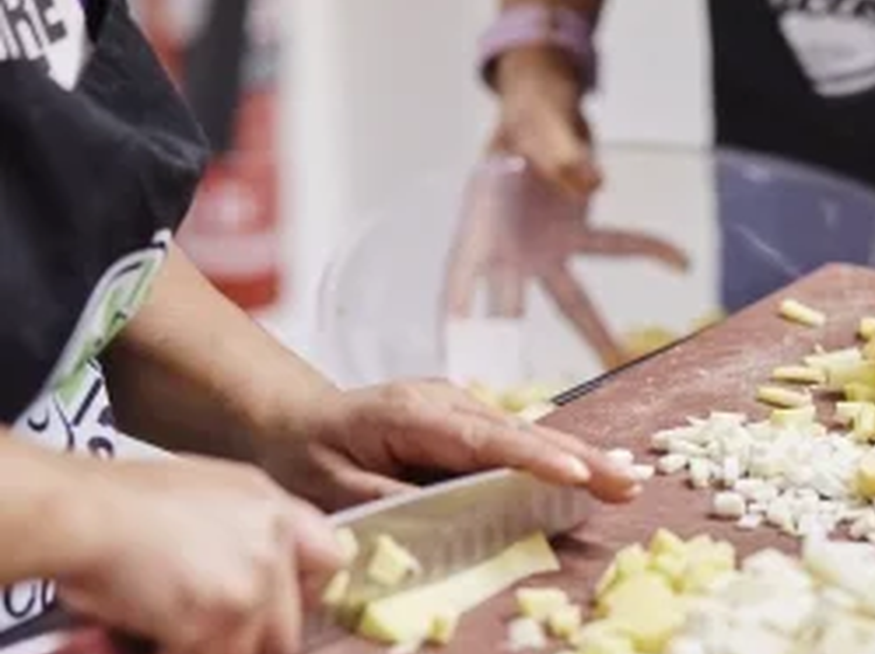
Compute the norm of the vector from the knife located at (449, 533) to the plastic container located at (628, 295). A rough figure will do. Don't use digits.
Seventy-one centimetres
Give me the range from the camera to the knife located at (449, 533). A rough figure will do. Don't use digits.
One hundred fifty centimetres
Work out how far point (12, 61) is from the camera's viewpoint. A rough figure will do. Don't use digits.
One hundred forty-six centimetres
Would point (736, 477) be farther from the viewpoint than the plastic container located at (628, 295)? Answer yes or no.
No
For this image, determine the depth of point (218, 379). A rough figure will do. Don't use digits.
One hundred sixty-five centimetres
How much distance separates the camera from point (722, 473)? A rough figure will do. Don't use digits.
One hundred sixty-one centimetres
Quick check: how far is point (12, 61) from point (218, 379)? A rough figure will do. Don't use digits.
Twenty-three centimetres
